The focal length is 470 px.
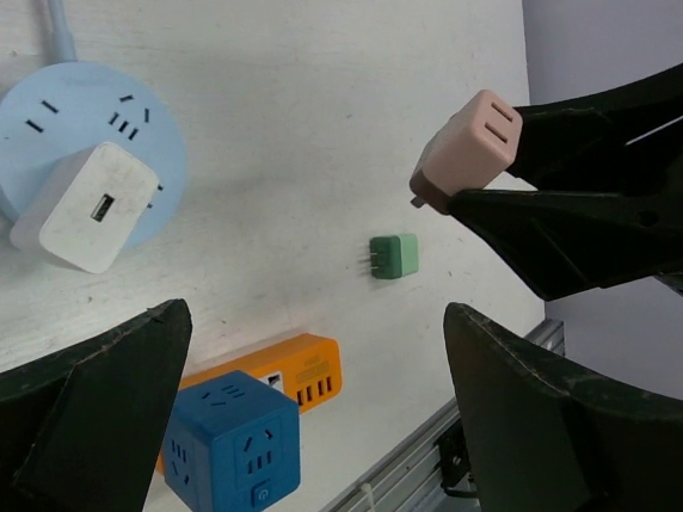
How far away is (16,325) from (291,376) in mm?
181

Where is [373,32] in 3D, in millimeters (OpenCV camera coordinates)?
(30, -214, 450)

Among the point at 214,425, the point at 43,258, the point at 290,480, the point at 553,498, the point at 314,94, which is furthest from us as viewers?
the point at 314,94

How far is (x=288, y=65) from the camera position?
37.7 centimetres

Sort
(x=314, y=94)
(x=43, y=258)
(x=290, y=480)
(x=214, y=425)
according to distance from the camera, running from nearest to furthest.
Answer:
(x=43, y=258), (x=214, y=425), (x=290, y=480), (x=314, y=94)

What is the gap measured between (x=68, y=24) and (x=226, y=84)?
0.343 feet

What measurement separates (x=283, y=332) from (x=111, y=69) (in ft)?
0.73

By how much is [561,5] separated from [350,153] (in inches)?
19.59

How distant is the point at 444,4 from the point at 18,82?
0.47 meters

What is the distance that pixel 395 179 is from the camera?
482mm

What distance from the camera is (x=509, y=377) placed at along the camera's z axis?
9.4 centimetres

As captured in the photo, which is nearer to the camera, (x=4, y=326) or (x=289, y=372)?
(x=4, y=326)

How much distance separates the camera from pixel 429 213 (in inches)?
20.81

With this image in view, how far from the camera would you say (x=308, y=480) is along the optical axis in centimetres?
40.8

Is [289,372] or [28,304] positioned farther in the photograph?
[289,372]

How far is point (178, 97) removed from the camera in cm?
31.1

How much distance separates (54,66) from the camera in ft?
0.76

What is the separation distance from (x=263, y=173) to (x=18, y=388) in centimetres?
29.8

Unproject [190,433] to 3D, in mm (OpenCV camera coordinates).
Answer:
(-80, 94, 244)

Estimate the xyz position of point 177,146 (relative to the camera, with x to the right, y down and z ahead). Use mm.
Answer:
(-99, -66, 281)

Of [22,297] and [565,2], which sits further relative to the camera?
[565,2]

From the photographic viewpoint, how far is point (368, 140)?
45.1 cm

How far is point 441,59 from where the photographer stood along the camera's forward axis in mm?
537
